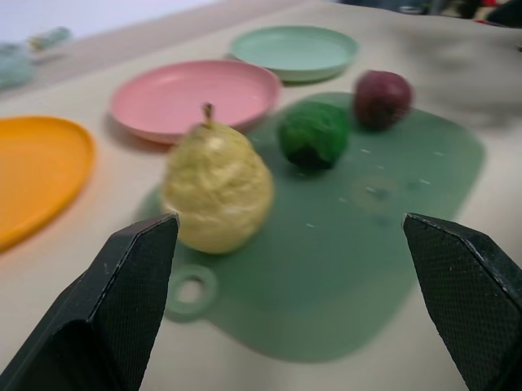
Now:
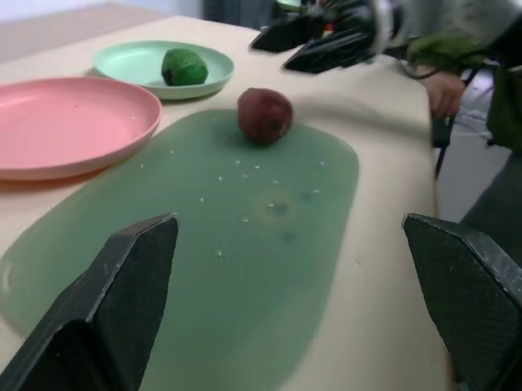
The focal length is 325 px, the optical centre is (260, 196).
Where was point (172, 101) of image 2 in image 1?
[295, 83]
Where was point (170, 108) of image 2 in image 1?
[293, 90]
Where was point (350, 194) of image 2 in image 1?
[465, 188]
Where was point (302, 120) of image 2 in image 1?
[423, 106]
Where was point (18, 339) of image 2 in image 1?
hidden
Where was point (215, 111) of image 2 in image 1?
[333, 93]
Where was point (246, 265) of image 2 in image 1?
[335, 240]
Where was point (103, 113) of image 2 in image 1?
[231, 93]
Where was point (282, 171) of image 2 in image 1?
[391, 157]
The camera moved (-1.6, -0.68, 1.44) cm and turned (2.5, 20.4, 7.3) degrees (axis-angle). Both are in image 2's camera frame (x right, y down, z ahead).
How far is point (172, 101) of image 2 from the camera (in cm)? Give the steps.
Match in image 1: (295, 83)
Lens distortion: small
With the camera's turn undone = (295, 83) rotated by (-2.5, -20.4, -7.3) degrees = (164, 99)
Parallax in x = 164 - 172 = -8 px, too small to triangulate
Estimated depth ≈ 41.2 cm
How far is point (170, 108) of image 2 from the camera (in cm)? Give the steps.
Match in image 1: (293, 90)
Lens distortion: small
With the camera's turn undone = (293, 90) rotated by (-2.5, -20.4, -7.3) degrees = (163, 106)
Parallax in x = 163 - 170 = -7 px, too small to triangulate
Estimated depth ≈ 39.4 cm
